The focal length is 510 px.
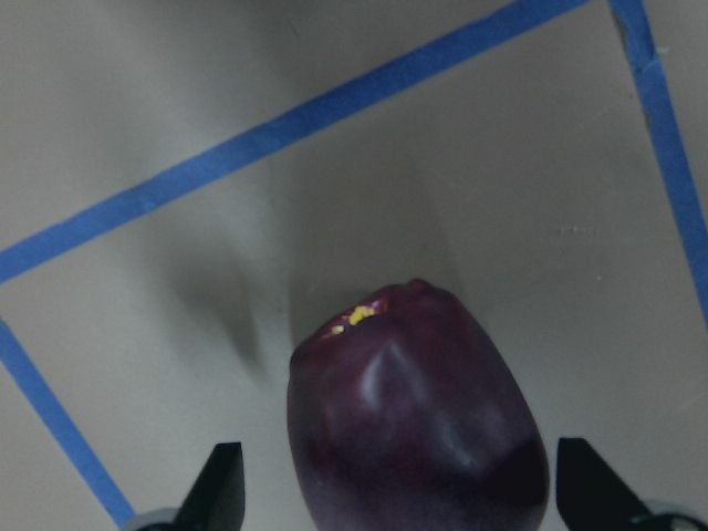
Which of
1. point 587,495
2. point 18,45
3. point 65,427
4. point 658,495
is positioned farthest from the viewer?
point 658,495

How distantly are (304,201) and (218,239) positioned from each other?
3.2 cm

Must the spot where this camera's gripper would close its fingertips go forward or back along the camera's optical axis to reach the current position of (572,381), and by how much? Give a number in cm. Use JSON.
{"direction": "forward", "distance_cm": 3.5}

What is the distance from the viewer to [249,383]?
189mm

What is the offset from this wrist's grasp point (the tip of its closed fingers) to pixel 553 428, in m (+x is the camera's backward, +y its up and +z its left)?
(-0.040, -0.006, -0.064)

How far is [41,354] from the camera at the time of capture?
182 millimetres

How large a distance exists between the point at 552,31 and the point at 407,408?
4.96 inches

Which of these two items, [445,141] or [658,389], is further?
[658,389]

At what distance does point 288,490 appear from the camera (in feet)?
0.66

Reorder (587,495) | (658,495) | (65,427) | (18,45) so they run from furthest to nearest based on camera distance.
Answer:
(658,495) > (65,427) > (18,45) > (587,495)

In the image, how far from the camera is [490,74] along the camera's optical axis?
0.544 feet

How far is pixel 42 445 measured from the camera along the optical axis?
0.19 meters

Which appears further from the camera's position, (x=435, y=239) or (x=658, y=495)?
(x=658, y=495)

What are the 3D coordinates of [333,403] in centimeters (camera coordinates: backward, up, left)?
(-13.8, -3.6, 0.6)

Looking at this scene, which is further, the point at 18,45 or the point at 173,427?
the point at 173,427

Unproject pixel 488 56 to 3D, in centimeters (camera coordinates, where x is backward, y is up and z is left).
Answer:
(-16.4, 6.8, -4.2)

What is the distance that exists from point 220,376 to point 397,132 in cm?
10.7

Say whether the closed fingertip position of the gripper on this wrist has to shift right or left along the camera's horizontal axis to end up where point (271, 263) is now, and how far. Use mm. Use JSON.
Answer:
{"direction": "left", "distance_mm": 42}

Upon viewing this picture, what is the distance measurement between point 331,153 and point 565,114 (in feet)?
0.26

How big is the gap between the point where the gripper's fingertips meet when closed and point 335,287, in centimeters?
5.8

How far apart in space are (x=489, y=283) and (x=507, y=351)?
28 mm

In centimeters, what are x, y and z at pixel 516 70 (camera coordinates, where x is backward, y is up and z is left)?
(-16.6, 6.4, -5.1)

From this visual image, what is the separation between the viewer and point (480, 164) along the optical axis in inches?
6.81

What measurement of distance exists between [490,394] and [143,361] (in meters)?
0.12

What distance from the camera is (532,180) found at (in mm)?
175

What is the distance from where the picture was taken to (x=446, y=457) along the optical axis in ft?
0.45

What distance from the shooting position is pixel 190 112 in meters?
0.16
